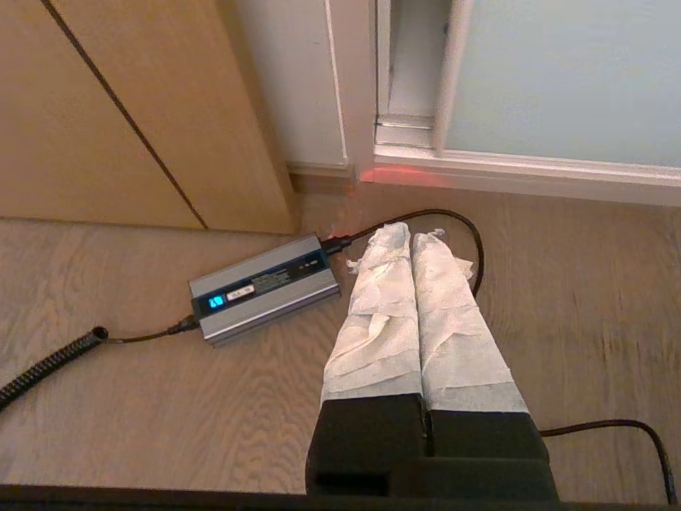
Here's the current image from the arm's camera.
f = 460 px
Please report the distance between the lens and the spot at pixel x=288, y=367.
72.6 cm
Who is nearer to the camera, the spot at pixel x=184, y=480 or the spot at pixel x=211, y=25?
The spot at pixel x=211, y=25
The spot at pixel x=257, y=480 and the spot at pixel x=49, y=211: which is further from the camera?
The spot at pixel x=49, y=211
